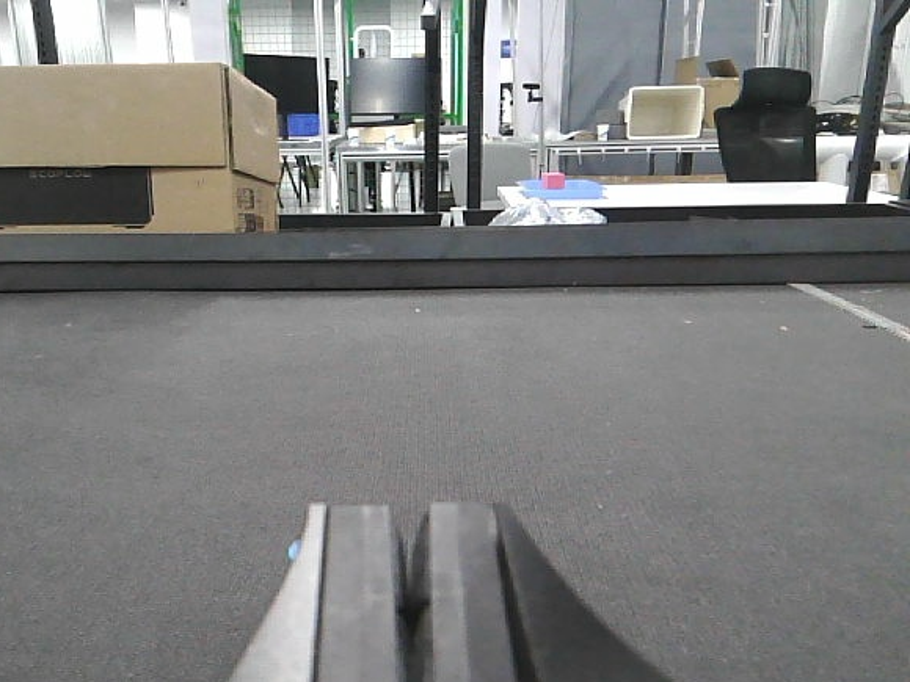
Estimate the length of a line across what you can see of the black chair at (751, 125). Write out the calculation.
Real size: about 37.0 cm
Endpoints: (716, 125), (816, 125)
Apparent size = 816 - 716 = 100 px
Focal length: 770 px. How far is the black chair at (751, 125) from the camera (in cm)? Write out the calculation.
Depth = focal length * real size / apparent size = 770 * 37.0 / 100 = 284.9 cm
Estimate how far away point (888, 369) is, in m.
0.674
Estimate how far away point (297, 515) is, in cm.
46.3
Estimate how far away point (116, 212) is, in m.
1.052
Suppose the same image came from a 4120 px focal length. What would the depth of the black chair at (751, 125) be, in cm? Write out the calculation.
Depth = focal length * real size / apparent size = 4120 * 37.0 / 100 = 1524.4 cm
